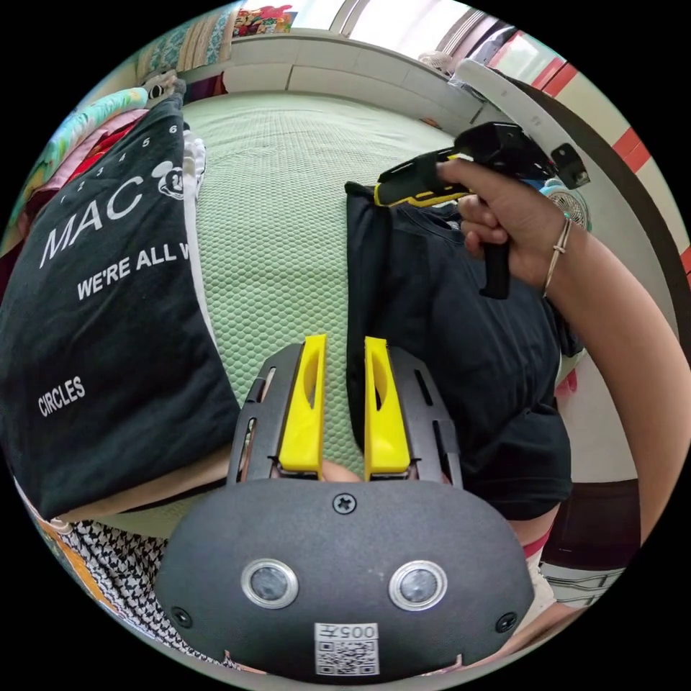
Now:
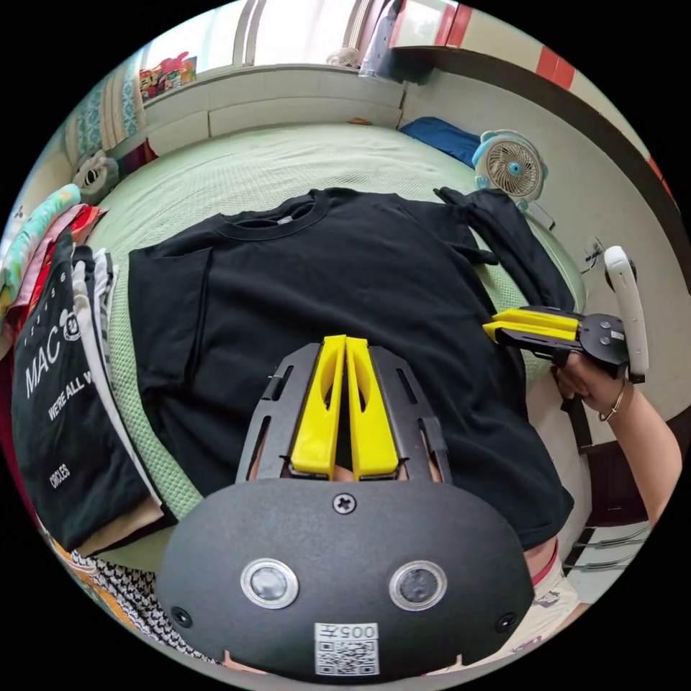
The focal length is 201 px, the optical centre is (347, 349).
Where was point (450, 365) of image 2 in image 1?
[515, 354]
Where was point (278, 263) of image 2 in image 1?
[408, 229]
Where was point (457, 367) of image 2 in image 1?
[518, 357]
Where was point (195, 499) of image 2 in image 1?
hidden
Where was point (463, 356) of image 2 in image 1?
[522, 352]
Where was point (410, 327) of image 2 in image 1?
[496, 318]
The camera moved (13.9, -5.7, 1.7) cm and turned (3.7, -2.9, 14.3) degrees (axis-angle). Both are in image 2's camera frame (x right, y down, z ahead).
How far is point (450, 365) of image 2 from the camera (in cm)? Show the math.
Same point in image 1: (515, 354)
Lens distortion: too large to triangulate
Depth: about 20.3 cm
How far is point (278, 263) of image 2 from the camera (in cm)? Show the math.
Same point in image 1: (408, 229)
Lens distortion: too large to triangulate
Depth: about 22.7 cm
